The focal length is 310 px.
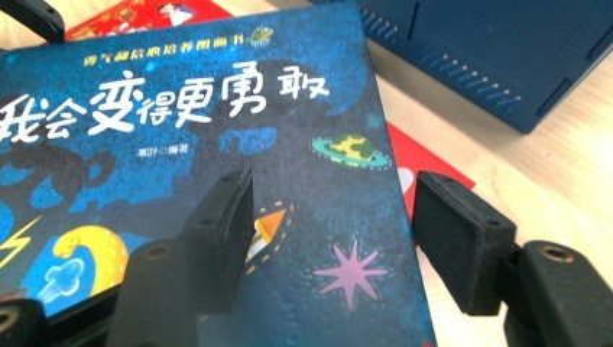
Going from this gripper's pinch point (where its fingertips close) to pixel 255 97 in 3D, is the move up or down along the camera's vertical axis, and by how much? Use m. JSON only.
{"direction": "up", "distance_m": 0.043}

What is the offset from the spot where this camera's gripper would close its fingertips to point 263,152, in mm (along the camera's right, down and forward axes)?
(-25, -16, 6)

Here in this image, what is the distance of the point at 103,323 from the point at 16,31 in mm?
322

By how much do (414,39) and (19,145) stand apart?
0.703 ft

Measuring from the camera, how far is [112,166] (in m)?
0.126

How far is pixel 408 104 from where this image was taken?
0.618 ft

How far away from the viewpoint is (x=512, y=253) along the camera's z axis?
0.068m

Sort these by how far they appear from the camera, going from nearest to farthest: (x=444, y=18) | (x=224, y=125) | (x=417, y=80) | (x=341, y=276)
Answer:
(x=341, y=276) → (x=224, y=125) → (x=444, y=18) → (x=417, y=80)

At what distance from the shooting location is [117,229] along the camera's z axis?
104mm

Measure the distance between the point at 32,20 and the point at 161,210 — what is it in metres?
0.166

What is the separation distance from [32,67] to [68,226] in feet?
0.431

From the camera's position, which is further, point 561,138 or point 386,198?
point 561,138

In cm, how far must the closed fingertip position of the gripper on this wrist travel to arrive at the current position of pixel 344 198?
1.4

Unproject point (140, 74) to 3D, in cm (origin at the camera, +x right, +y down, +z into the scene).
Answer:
(-8.7, -5.3, 16.6)

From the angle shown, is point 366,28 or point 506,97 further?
point 366,28

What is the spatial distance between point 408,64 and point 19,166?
21.4 cm

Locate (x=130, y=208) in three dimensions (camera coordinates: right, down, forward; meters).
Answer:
(-0.061, 0.012, 0.110)

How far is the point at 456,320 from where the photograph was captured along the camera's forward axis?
0.131 m

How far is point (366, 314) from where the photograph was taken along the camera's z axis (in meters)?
0.081

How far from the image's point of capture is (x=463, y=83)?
0.591 feet

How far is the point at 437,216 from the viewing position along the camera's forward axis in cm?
8.3

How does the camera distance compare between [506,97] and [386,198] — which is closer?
[386,198]

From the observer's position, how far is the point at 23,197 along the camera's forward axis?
0.399ft

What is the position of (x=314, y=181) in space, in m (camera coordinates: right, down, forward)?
(0.003, 0.003, 0.105)

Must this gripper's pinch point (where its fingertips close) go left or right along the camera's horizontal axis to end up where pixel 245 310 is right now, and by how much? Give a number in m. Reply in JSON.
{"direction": "left", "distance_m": 0.025}

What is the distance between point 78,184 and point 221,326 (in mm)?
85

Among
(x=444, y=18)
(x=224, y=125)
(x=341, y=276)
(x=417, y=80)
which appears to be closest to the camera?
(x=341, y=276)
